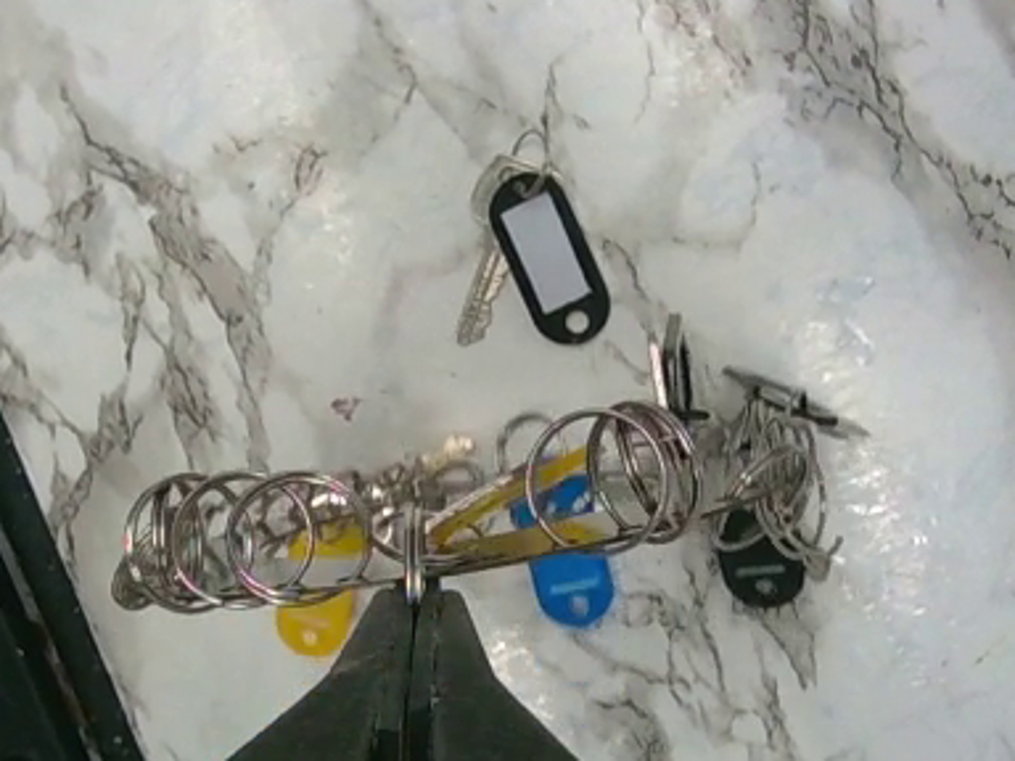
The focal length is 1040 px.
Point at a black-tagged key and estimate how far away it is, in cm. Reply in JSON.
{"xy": [529, 212], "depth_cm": 28.2}
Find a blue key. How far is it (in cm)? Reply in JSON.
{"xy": [572, 582], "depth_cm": 29.5}
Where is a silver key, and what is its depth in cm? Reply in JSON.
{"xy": [490, 278], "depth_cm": 29.0}
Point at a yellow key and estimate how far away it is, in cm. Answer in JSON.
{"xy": [313, 630], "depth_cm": 31.7}
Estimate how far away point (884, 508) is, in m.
0.280
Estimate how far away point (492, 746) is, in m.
0.091
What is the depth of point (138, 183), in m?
0.306
